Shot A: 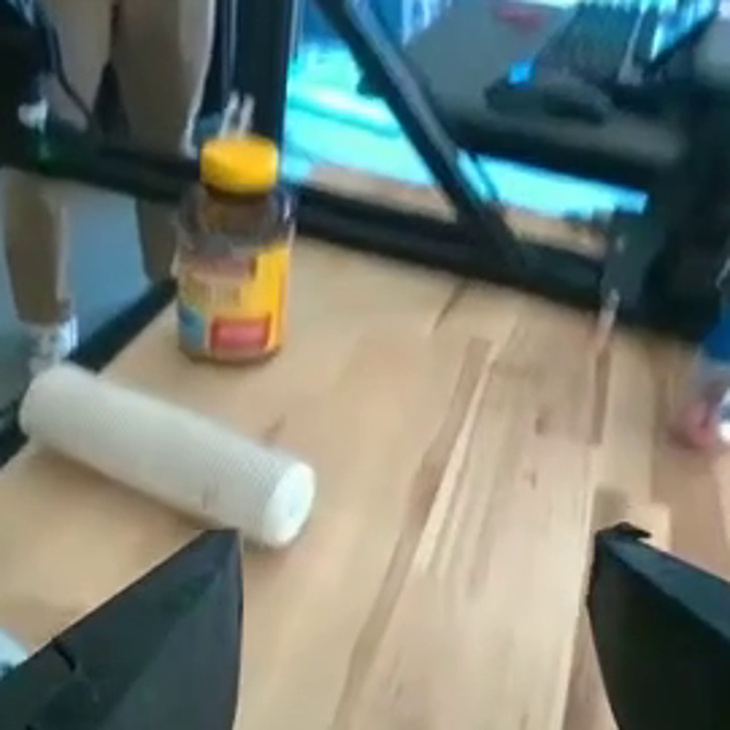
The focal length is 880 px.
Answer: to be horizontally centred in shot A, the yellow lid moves right.
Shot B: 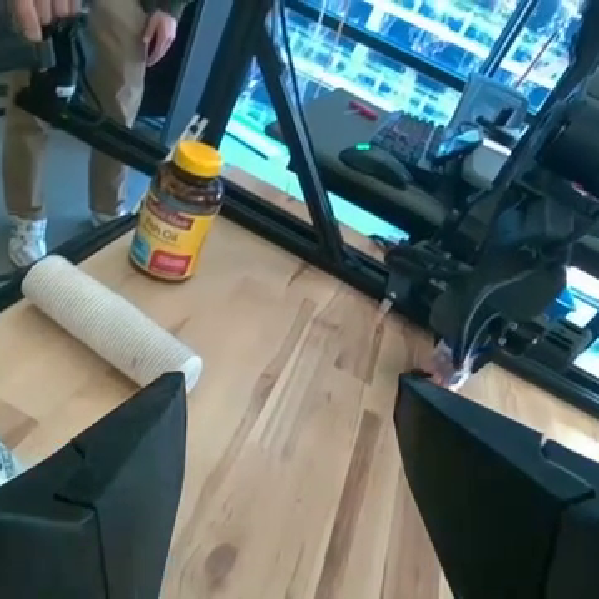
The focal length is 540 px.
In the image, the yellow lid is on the left.
